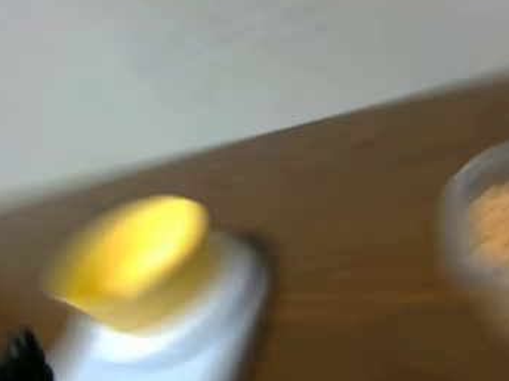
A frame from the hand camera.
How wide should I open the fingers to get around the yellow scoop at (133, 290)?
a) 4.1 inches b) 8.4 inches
a)
